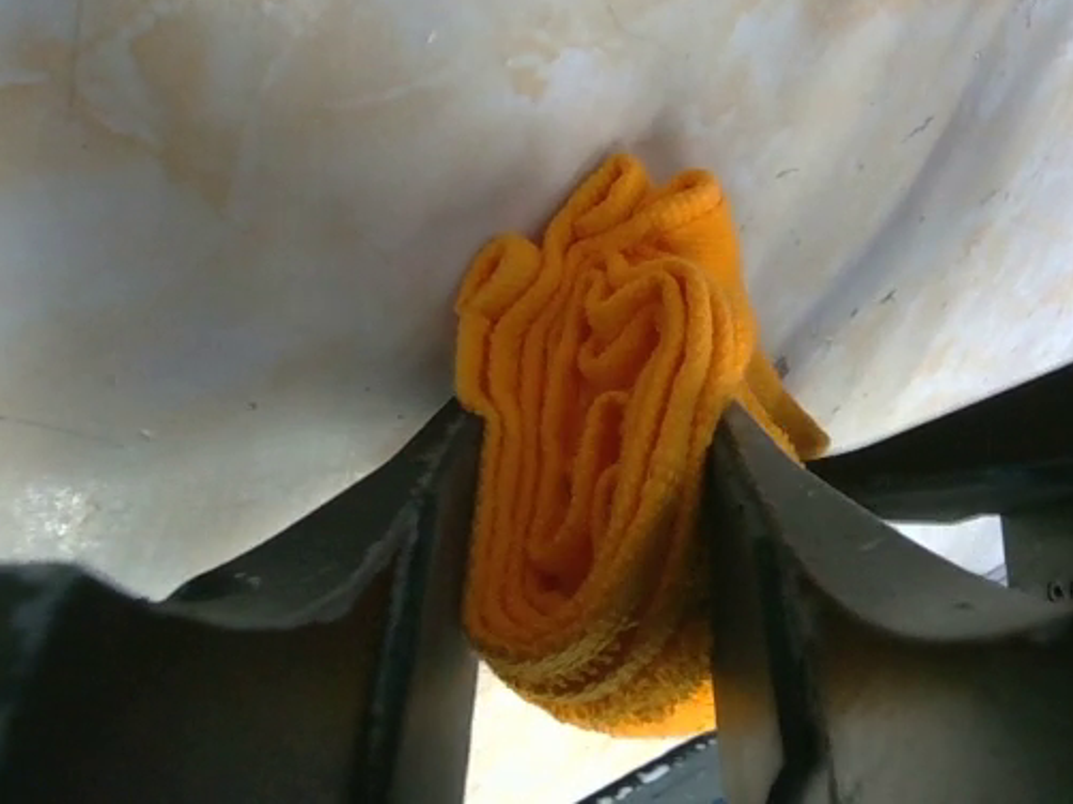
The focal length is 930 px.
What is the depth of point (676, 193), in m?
0.144
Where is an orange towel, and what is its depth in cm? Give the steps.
Location: (612, 356)
Opposite edges: (631, 158), (653, 733)
Size in the image = √((653 - 631)² + (733 - 158)²) = 575 px
True size ≈ 8.6 cm
Depth = focal length · true size / size in the image = 930 · 8.6 / 575 = 13.9 cm
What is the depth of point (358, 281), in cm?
12.2
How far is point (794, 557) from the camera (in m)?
0.081
